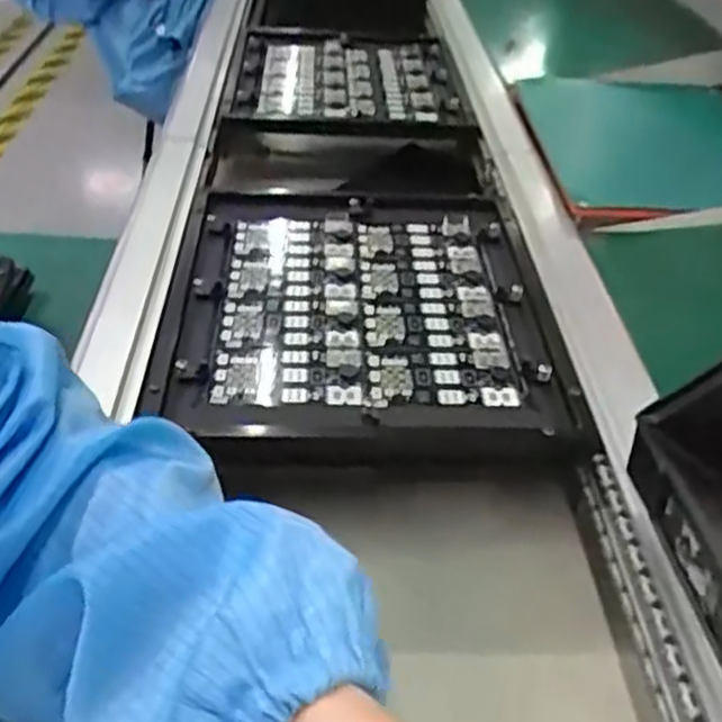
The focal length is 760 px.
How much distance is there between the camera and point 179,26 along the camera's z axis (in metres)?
1.64

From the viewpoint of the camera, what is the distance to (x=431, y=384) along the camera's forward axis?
19.69 inches

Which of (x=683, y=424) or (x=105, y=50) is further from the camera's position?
(x=105, y=50)

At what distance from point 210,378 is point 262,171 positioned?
699mm

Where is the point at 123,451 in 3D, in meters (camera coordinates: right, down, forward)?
(-0.103, 0.039, 0.328)

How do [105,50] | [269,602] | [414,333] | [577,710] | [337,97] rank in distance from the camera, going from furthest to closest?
[105,50], [337,97], [414,333], [577,710], [269,602]

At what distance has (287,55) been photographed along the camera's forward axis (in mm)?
1012

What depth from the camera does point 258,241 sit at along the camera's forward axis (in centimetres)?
61.6

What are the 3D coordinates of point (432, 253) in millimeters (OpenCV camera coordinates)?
(59, -89, 627)

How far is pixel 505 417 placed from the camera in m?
0.47

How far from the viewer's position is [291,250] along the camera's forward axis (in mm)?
621

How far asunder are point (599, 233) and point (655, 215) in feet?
0.16

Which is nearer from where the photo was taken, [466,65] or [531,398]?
[531,398]

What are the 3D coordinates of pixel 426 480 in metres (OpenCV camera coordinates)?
(0.048, 0.087, 0.551)

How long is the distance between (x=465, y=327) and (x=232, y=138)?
714 mm

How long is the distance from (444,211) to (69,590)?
0.49m

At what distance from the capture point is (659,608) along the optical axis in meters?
0.38

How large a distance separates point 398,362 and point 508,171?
0.33 metres

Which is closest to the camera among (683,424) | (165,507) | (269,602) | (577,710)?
(269,602)

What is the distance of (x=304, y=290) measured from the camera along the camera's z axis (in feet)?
1.87

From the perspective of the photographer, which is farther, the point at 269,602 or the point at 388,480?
the point at 388,480

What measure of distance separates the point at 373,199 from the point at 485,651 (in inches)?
14.77

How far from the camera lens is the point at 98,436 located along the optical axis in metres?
0.32
